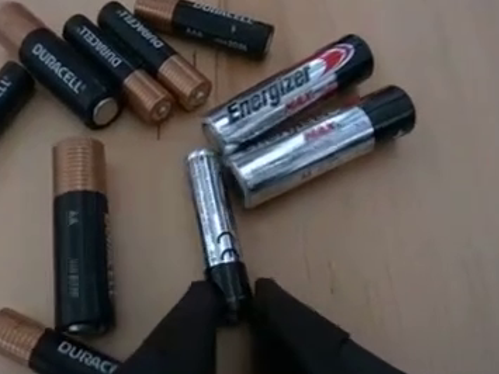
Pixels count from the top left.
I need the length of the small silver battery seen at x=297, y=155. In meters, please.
0.049 m
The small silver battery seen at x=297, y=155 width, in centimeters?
1.2 cm
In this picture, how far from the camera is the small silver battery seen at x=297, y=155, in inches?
4.3 in
